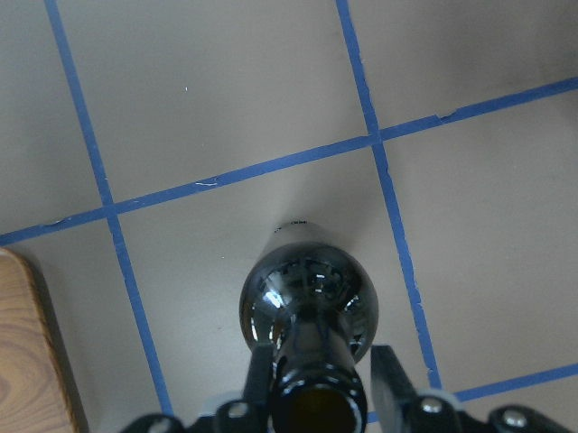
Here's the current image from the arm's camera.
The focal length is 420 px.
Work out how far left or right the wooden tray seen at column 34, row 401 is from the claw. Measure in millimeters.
left by 251

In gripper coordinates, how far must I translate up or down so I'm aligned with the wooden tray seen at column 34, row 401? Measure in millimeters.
down by 140

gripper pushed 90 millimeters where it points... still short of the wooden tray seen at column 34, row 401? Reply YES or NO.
YES

